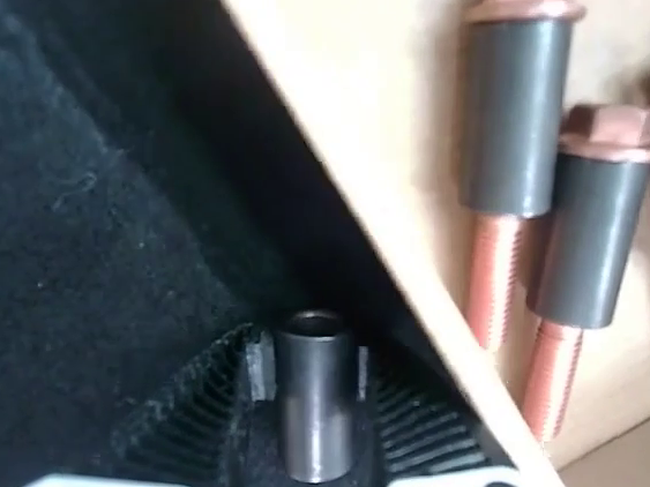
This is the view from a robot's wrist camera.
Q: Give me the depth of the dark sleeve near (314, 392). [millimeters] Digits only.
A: 118
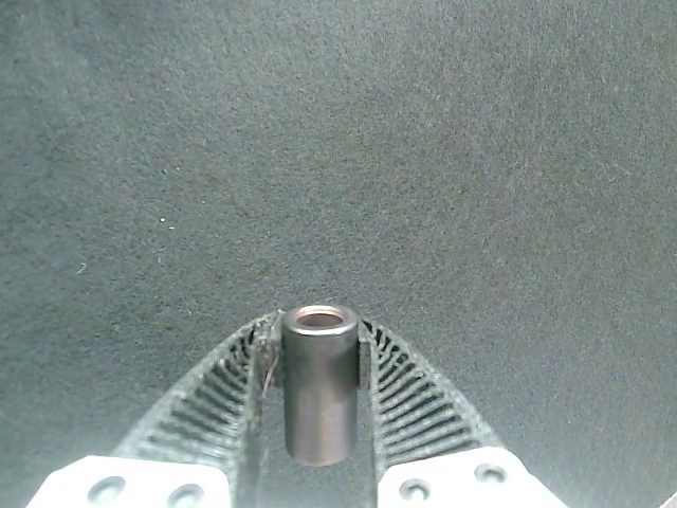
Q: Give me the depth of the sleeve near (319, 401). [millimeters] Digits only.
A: 122
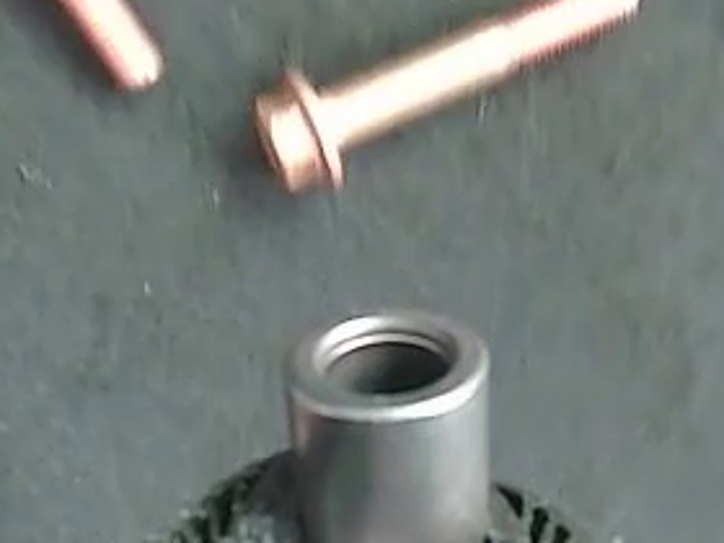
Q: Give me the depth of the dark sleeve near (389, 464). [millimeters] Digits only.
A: 105
